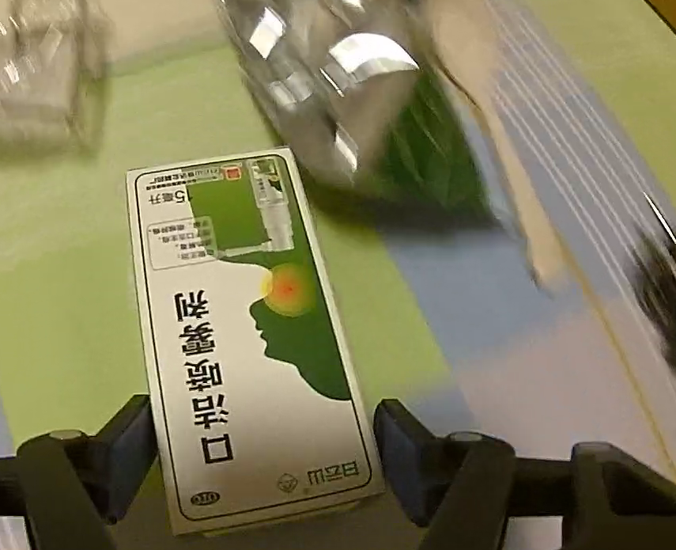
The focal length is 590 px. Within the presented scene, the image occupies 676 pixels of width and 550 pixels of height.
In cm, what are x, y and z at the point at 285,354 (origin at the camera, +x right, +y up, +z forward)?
(-1.3, -1.9, 14.5)

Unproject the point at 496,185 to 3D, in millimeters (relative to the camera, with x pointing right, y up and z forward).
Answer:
(64, 36, 232)

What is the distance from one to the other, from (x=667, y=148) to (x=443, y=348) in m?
0.167

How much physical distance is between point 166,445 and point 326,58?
13.5 cm

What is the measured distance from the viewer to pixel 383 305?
0.675 ft

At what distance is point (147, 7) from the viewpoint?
0.245 metres

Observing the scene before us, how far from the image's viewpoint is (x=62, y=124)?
197 mm

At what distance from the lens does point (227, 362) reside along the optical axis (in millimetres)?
142

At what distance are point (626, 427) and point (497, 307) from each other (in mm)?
70

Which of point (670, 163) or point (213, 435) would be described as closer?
point (213, 435)

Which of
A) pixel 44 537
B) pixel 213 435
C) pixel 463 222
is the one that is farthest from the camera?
pixel 463 222

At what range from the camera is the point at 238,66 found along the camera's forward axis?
0.779 feet

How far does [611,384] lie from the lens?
0.678ft

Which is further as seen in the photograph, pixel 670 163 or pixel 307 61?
pixel 670 163

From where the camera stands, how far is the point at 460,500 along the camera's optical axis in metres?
0.083

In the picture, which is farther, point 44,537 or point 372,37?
point 372,37

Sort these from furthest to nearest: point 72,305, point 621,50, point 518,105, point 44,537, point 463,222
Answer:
point 621,50 → point 518,105 → point 463,222 → point 72,305 → point 44,537

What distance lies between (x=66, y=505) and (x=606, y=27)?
336 mm

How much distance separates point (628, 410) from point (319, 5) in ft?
0.626

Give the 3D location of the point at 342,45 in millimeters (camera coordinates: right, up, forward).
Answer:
(3, 78, 192)

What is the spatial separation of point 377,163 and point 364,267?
44 mm

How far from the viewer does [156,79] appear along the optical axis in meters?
0.230

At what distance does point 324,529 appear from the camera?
0.570ft
